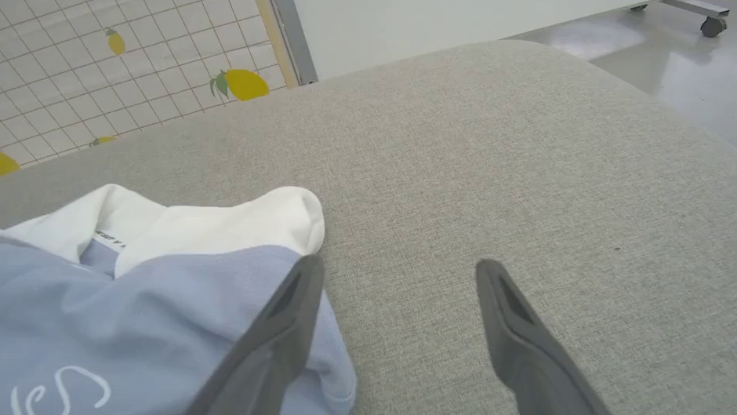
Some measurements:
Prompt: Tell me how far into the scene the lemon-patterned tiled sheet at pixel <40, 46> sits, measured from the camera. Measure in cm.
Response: I'd estimate 76.0 cm.

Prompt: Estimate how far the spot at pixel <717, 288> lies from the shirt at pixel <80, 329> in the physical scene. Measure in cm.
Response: Close to 28.9 cm.

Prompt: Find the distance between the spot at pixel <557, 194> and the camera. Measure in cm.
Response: 23.0 cm, roughly.

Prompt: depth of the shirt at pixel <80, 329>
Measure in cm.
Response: 16.1 cm or so.

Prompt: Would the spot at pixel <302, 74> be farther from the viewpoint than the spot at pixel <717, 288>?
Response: Yes

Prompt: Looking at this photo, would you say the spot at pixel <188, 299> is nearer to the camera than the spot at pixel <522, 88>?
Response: Yes

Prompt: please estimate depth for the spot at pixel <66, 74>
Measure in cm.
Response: Roughly 79.9 cm.

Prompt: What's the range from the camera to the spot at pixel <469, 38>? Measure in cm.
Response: That's 109.4 cm.

